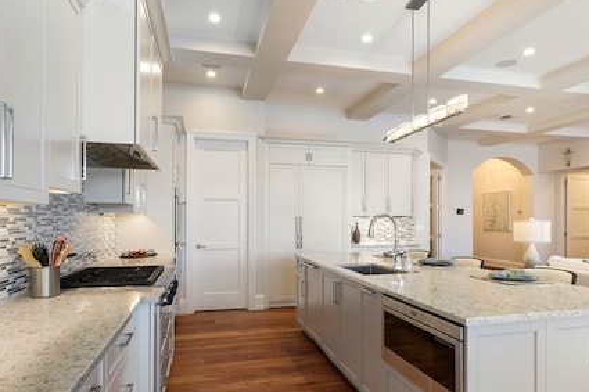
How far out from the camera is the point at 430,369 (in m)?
1.65

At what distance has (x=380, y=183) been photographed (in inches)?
228

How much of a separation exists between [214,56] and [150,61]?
5.09 feet

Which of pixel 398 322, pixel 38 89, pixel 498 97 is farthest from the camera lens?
pixel 498 97

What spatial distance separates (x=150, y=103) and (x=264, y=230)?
3.02m

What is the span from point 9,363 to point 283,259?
4.29 metres

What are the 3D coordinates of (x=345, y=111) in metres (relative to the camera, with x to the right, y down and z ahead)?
(0.85, -1.35, 5.98)

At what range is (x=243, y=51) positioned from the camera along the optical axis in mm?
3815

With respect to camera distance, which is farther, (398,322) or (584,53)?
(584,53)

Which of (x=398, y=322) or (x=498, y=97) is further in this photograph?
(x=498, y=97)

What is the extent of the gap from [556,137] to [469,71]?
459 cm

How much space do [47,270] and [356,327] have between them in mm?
1900

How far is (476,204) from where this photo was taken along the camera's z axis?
32.9 feet

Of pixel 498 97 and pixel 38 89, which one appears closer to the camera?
pixel 38 89

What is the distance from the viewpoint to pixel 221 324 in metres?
4.29

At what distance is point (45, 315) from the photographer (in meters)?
1.51

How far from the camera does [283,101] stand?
5.62m

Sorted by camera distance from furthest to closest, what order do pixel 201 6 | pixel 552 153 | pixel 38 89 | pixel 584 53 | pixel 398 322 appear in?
pixel 552 153 > pixel 584 53 > pixel 201 6 > pixel 398 322 > pixel 38 89

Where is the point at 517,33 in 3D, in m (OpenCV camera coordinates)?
(2.17, -1.55, 3.58)

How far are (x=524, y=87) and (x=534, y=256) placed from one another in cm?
212

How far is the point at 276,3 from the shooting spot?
9.42 feet

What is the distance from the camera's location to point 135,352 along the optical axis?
1.80 meters

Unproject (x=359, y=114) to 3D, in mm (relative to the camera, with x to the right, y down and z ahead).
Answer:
(1031, -1257, 5750)
